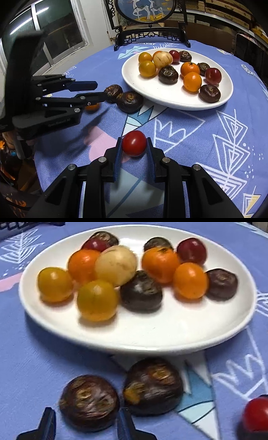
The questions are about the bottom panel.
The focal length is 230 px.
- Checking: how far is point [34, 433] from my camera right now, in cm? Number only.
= 8.4
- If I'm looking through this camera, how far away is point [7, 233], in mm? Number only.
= 437
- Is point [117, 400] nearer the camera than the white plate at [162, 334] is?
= yep
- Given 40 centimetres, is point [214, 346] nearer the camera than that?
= yep
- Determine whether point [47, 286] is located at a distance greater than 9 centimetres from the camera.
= yep
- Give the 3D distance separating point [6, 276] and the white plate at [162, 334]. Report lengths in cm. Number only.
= 25.1
